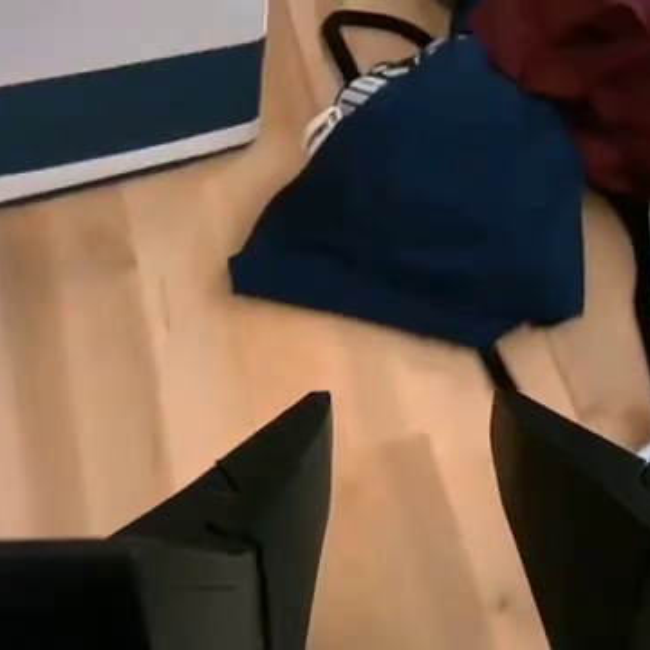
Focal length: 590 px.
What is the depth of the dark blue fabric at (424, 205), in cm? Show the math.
True size ≈ 17.2 cm
Endpoints: (396, 327), (463, 38)
Size in the image = √((463 − 396)² + (327 − 38)²) = 297 px
Distance = focal length × true size ÷ size in the image = 590 × 17.2 ÷ 297 = 34.2 cm
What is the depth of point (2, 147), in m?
0.30
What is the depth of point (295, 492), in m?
0.07
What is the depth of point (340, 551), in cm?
30.1
